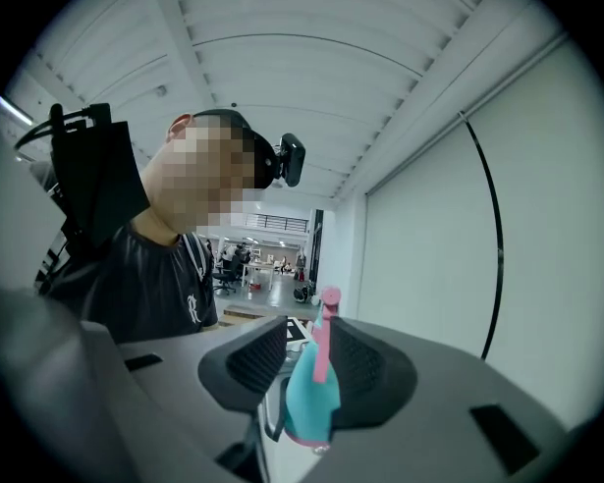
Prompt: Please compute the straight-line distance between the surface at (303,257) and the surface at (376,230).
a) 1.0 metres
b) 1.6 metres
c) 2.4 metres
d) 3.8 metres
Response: d

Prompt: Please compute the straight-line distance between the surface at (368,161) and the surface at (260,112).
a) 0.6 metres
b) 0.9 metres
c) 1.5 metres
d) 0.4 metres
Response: c

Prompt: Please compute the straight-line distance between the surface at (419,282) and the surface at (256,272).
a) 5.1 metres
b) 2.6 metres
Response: a

